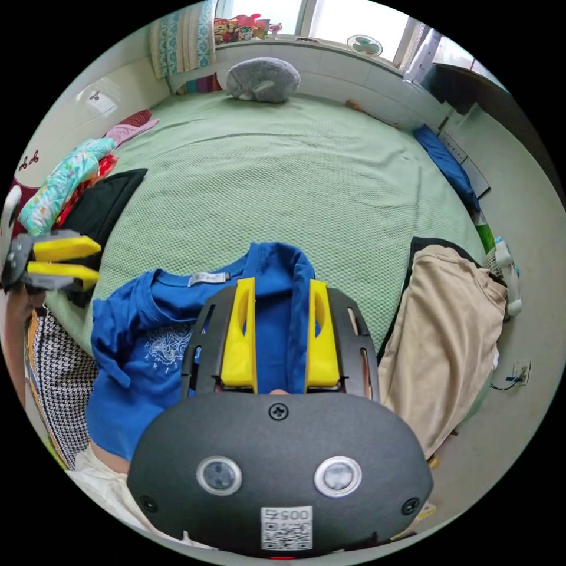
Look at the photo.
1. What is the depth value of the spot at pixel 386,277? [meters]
0.253 m
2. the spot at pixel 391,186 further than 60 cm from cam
no
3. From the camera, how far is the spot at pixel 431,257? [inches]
6.8 in
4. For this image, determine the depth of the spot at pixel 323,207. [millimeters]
286 mm
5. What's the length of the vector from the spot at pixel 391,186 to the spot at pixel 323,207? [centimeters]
24.8 cm
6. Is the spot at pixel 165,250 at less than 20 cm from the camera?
no
